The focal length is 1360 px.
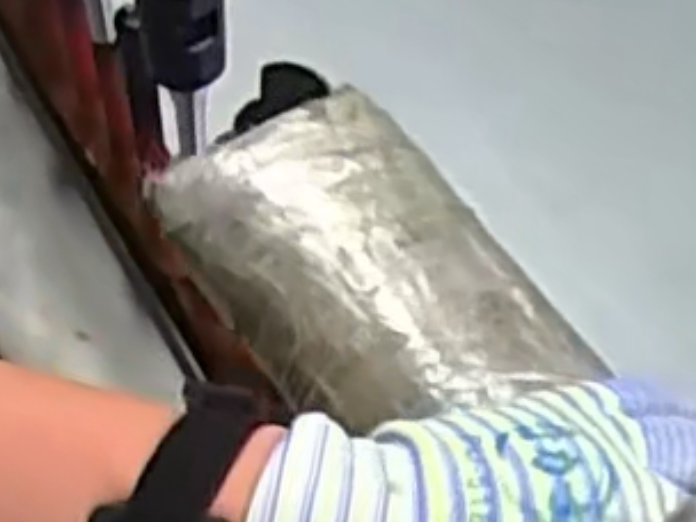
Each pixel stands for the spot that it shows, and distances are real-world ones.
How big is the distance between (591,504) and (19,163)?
637mm

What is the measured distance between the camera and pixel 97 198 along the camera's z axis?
87.3 cm

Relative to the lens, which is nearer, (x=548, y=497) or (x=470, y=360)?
(x=548, y=497)

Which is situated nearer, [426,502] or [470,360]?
[426,502]

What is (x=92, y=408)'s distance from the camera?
351 millimetres

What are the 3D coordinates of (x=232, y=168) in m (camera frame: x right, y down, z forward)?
(-0.040, -0.032, 0.471)

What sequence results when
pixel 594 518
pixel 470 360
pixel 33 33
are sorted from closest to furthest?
pixel 594 518 → pixel 470 360 → pixel 33 33

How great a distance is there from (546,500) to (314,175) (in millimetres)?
178

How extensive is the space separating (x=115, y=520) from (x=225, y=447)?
0.036 m

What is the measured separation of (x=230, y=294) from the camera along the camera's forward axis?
460 mm

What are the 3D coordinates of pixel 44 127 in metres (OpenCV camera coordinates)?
(-0.207, -0.091, 0.934)

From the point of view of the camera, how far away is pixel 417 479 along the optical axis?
332 mm

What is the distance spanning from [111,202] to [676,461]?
0.570 metres

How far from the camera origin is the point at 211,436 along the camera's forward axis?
1.151 ft

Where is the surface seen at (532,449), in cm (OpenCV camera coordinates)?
(4.6, 4.7, 33.9)

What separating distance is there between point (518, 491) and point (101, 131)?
59.9cm

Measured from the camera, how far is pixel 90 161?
2.881 ft

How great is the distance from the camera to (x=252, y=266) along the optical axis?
448mm

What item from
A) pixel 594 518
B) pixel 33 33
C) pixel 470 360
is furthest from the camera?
pixel 33 33

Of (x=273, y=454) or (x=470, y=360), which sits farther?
(x=470, y=360)

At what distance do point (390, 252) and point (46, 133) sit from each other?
53.8 centimetres

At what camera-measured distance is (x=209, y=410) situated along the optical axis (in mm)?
359

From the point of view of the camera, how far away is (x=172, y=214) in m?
0.471
